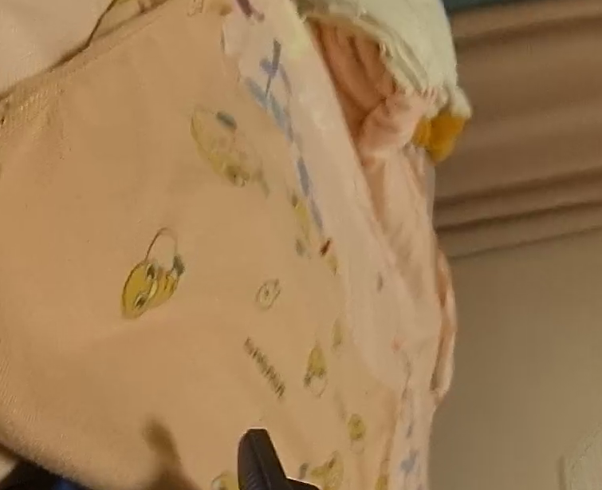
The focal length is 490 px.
[request] Which is the more faraway one, the spot at pixel 521,29 or the spot at pixel 428,228?
[reply] The spot at pixel 521,29.
[request] From the camera's point of view, is the spot at pixel 558,240 or the spot at pixel 495,34 farther away?
[reply] The spot at pixel 558,240.
[request] Is the spot at pixel 314,7 less than 40 inches from the camera? True or false?
[reply] True.
[request] I'm trying to tell which is farther from the camera, the spot at pixel 206,266 or the spot at pixel 60,194.
[reply] The spot at pixel 206,266.
